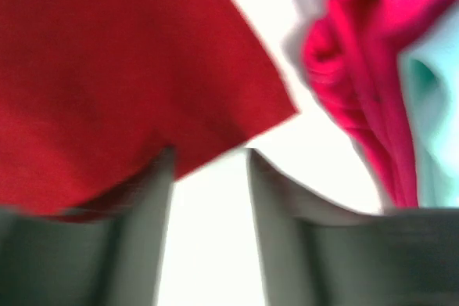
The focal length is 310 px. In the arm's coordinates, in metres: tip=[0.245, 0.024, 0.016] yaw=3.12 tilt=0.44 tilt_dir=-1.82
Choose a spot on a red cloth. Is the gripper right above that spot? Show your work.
Red cloth: at (107, 52)
Going straight down, the gripper lands at: (209, 150)
Error right in the picture: about -0.041 m
Error up in the picture: about 0.051 m
Picture right, in the arm's axes = (cos(yaw), sin(yaw)) = (cos(3.12), sin(3.12)) = (-1.000, 0.022)
Picture up, in the arm's axes = (-sin(yaw), cos(yaw)) = (-0.022, -1.000)
Move = error right * picture right + error up * picture up = -0.041 * (-1.000, 0.022) + 0.051 * (-0.022, -1.000) = (0.040, -0.052) m
Target = tip + move = (0.245, 0.024) + (0.040, -0.052) = (0.285, -0.028) m
Length of the move = sqrt(0.040^2 + (-0.052)^2) = 0.066 m
Lined up (within 0.02 m)? 0.066 >= 0.02, so no
